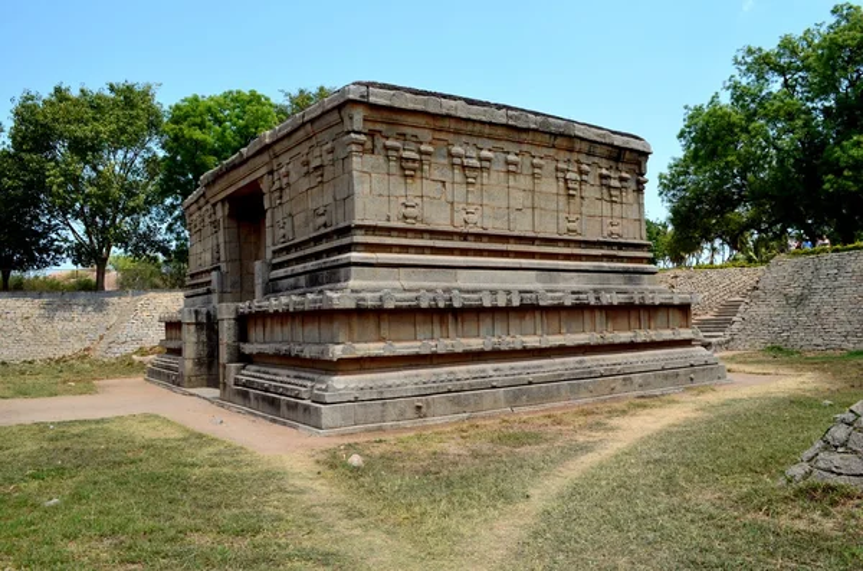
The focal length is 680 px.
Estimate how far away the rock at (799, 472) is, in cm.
570.5
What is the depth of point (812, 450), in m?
5.80
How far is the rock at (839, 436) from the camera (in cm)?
566.0
